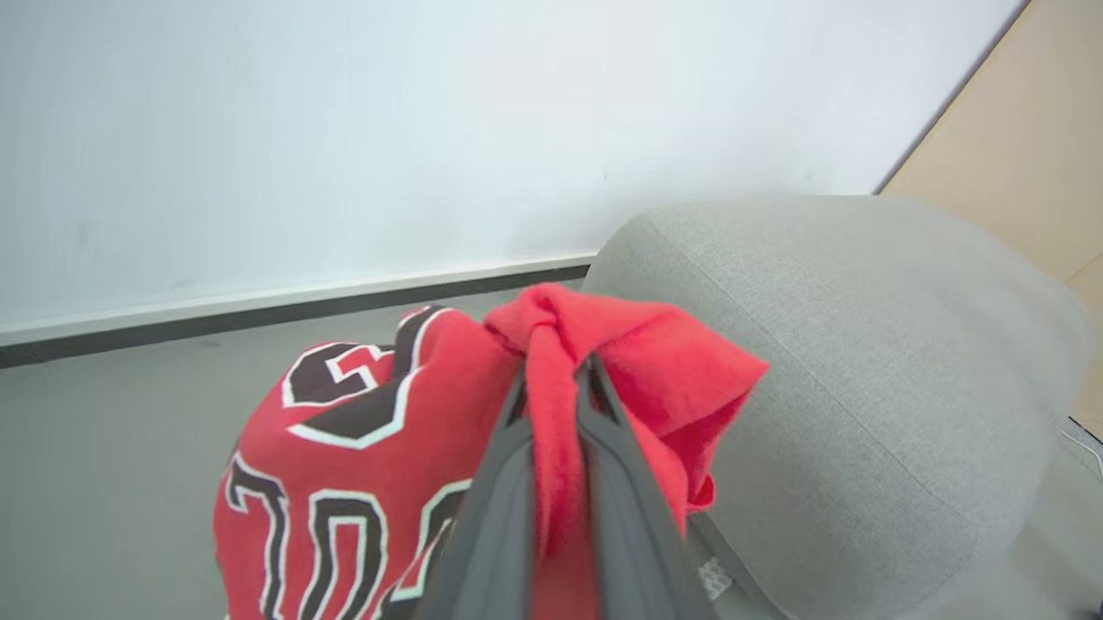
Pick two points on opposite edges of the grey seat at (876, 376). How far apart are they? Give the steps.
Physical span ≈ 50.0 cm
Edge pixels: (773, 197), (982, 559)
Span in pixels = sqrt((982 - 773)^2 + (559 - 197)^2) = 418 px
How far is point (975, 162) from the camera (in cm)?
122.2
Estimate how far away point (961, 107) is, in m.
1.217
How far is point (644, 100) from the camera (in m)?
0.721
